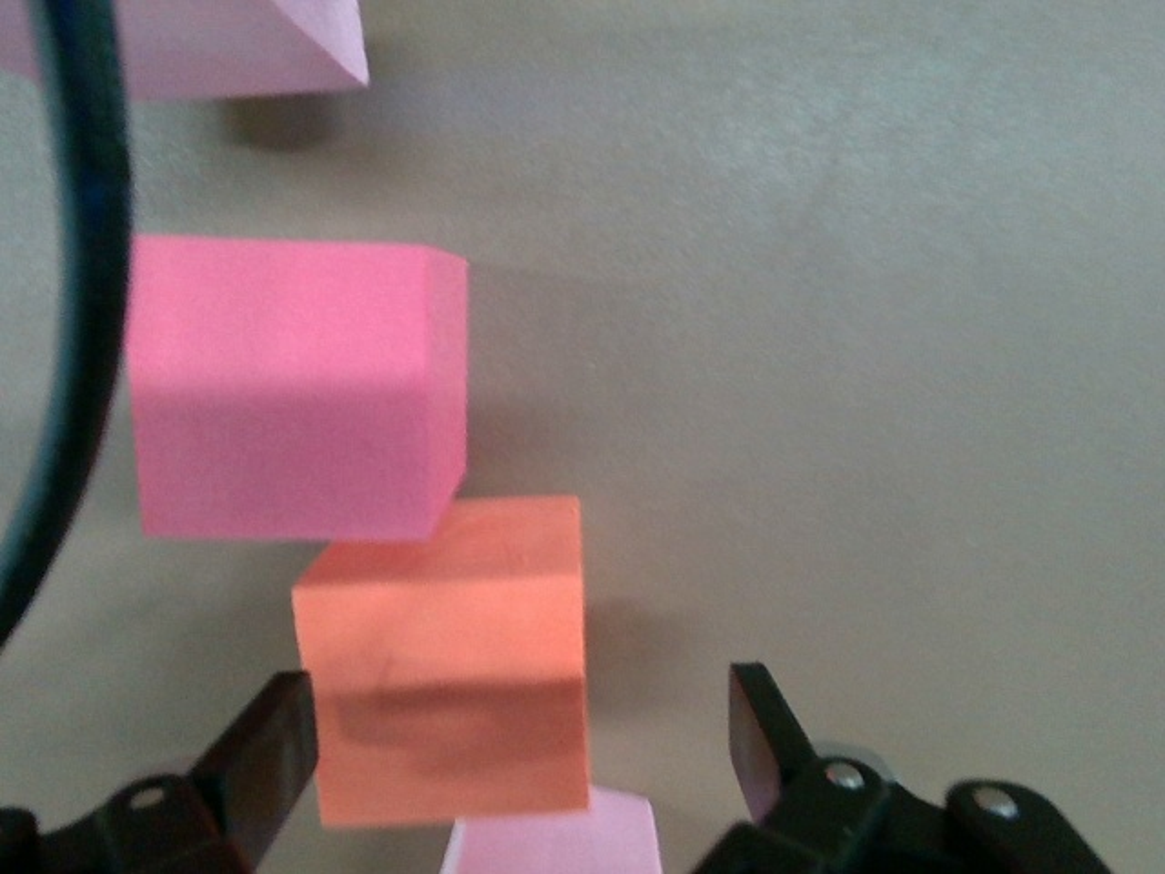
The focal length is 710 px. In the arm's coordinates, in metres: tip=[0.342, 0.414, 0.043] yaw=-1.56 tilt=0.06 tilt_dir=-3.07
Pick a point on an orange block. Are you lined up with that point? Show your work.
Orange block: at (446, 658)
Where the gripper would land: (540, 696)
Offset right in the picture ≈ -0.020 m
Offset up in the picture ≈ 0.014 m
Picture right, in the arm's axes = (cos(yaw), sin(yaw)) = (cos(-1.56), sin(-1.56)) = (0.011, -1.000)
Picture up, in the arm's axes = (-sin(yaw), cos(yaw)) = (1.000, 0.011)
Move = offset right × picture right + offset up × picture up = -0.020 × (0.011, -1.000) + 0.014 × (1.000, 0.011) = (0.014, 0.020) m
Goal = tip + move = (0.342, 0.414) + (0.014, 0.020) = (0.356, 0.434) m
Length of the move = √(0.014² + 0.020²) = 0.024 m
Lined up (within 0.02 m)? 0.024 ≥ 0.02, so no
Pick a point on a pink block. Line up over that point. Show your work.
Pink block: at (293, 390)
Where the gripper would land: (540, 696)
Offset right in the picture ≈ -0.047 m
Offset up in the picture ≈ 0.074 m
Picture right, in the arm's axes = (cos(yaw), sin(yaw)) = (cos(-1.56), sin(-1.56)) = (0.011, -1.000)
Picture up, in the arm's axes = (-sin(yaw), cos(yaw)) = (1.000, 0.011)
Move = offset right × picture right + offset up × picture up = -0.047 × (0.011, -1.000) + 0.074 × (1.000, 0.011) = (0.073, 0.048) m
Goal = tip + move = (0.342, 0.414) + (0.073, 0.048) = (0.415, 0.462) m
Length of the move = √(0.073² + 0.048²) = 0.087 m
Already lined up (within 0.02 m)? 0.087 ≥ 0.02, so no
